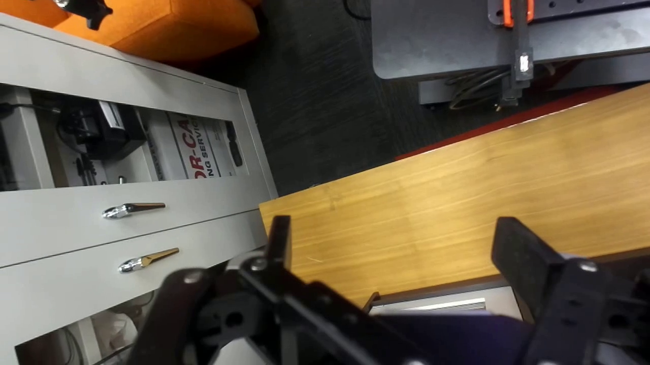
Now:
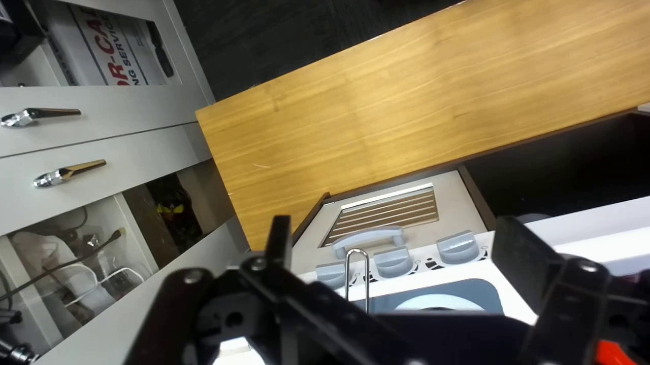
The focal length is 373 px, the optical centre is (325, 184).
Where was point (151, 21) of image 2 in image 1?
[229, 121]
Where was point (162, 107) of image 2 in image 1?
[230, 196]
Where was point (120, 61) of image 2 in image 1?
[199, 154]
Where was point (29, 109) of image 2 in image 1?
[127, 204]
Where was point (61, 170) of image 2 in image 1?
[142, 258]
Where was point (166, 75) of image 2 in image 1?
[236, 165]
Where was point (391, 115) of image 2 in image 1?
[443, 223]
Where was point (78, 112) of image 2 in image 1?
[163, 206]
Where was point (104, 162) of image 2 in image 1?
[178, 250]
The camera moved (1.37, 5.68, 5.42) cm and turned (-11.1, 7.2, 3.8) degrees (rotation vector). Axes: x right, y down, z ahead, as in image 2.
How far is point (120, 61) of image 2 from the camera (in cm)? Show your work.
In image 1: (199, 154)
Lens distortion: small
With the camera's turn undone = (199, 154) rotated by (11.1, -7.2, -3.8) degrees = (134, 86)
Disparity in y = 86 - 61 = 25 px
Pixels from centre = 86 - 184 = -98 px
Depth = (focal length * move down - pixels from centre * move ahead) / disparity = (373 * 5.68 - (-98) * 5.42) / 25 = (2118.64 - (-531.16)) / 25 = 2649.8 / 25 = 106.0 cm
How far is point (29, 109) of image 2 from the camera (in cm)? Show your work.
In image 1: (127, 204)
Lens distortion: small
With the camera's turn undone = (127, 204) rotated by (11.1, -7.2, -3.8) degrees = (60, 146)
Disparity in y = 146 - 109 = 37 px
Pixels from centre = 146 - 184 = -38 px
Depth = (focal length * move down - pixels from centre * move ahead) / disparity = (373 * 5.68 - (-38) * 5.42) / 37 = (2118.64 - (-205.96)) / 37 = 2324.6 / 37 = 62.8 cm
